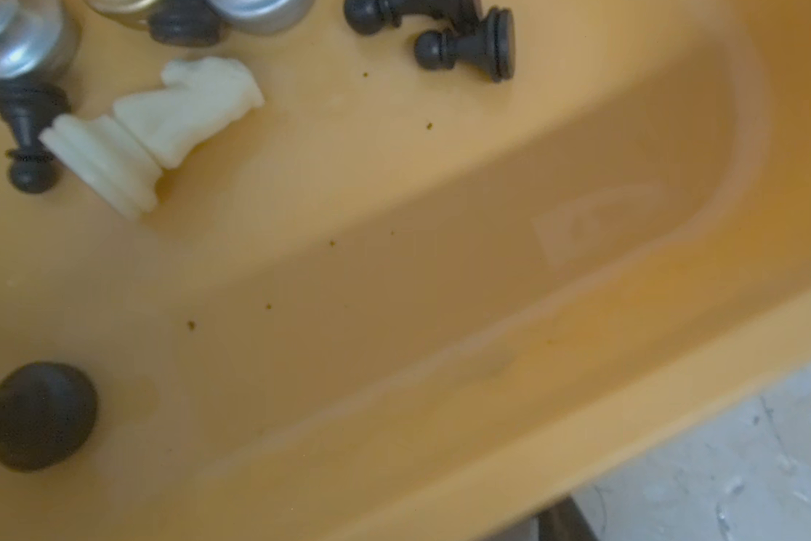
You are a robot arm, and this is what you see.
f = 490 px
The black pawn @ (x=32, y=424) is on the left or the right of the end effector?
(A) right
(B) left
(B) left
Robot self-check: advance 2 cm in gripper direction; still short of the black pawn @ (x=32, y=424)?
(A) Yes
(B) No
(B) No
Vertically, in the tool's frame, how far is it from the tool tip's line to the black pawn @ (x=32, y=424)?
Up by 1.0 cm.
